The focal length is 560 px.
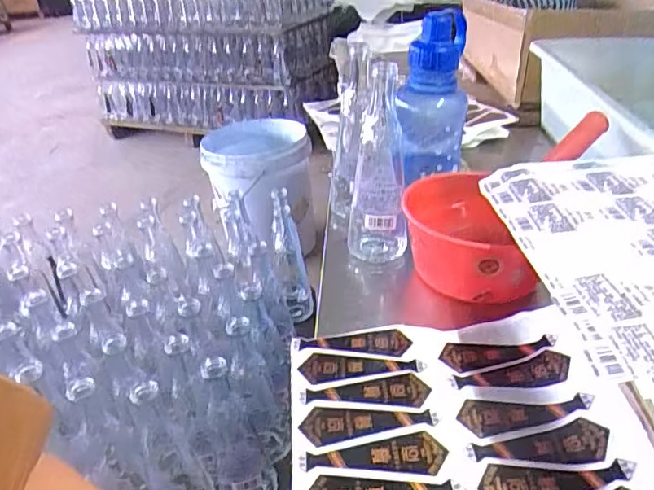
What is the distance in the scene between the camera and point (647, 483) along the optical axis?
365mm

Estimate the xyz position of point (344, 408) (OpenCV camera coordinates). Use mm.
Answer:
(14, 131, 451)

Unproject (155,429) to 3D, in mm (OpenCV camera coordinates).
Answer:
(-206, 223, 696)

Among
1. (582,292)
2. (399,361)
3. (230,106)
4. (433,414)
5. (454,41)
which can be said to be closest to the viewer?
(582,292)

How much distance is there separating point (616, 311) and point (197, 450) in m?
0.525

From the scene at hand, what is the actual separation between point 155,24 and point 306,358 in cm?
255.1

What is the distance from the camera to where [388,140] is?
2.022ft

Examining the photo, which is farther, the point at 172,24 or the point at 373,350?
the point at 172,24

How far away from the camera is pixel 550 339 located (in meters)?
0.499

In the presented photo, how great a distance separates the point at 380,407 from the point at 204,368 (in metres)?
0.237

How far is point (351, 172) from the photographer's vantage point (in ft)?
2.368

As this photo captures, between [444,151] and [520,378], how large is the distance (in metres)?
0.326

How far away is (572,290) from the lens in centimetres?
39.1

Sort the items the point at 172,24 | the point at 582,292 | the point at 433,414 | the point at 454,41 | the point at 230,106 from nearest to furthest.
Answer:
the point at 582,292 → the point at 433,414 → the point at 454,41 → the point at 172,24 → the point at 230,106

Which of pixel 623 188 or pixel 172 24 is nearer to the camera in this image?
pixel 623 188

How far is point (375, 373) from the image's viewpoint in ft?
1.590

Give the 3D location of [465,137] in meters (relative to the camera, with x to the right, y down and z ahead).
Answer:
(0.245, -0.191, 0.981)

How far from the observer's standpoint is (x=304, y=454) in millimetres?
412

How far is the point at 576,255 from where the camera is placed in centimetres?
42.6

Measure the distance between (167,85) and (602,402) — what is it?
2694mm

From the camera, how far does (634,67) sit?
1044mm

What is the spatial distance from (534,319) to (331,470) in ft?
0.822

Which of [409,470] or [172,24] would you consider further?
[172,24]
